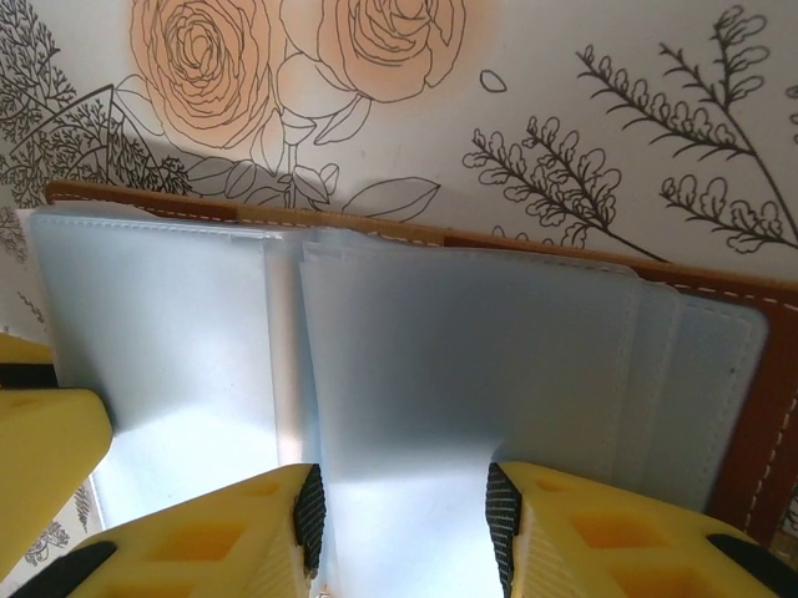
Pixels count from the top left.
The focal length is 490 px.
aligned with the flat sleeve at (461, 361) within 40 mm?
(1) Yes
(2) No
1
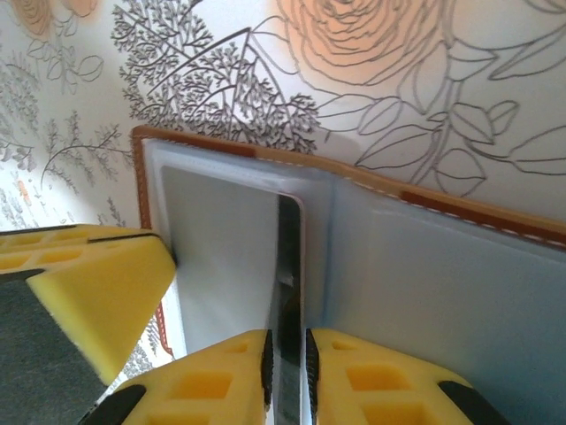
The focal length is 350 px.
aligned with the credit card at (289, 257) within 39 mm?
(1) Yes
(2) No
1
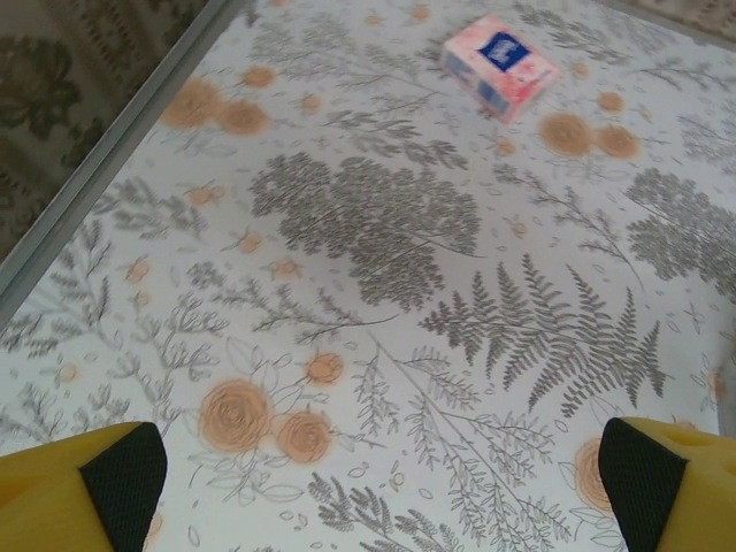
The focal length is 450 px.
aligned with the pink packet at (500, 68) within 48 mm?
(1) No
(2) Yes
1
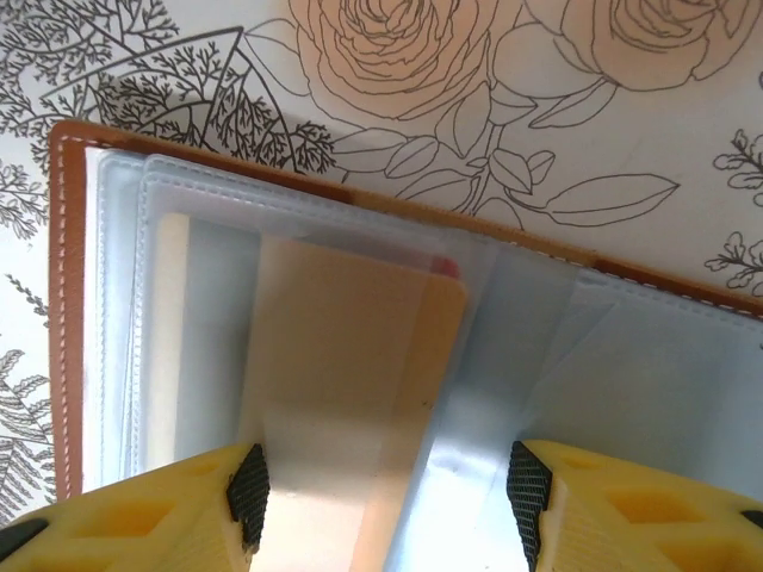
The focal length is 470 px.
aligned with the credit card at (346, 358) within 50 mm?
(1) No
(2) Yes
2
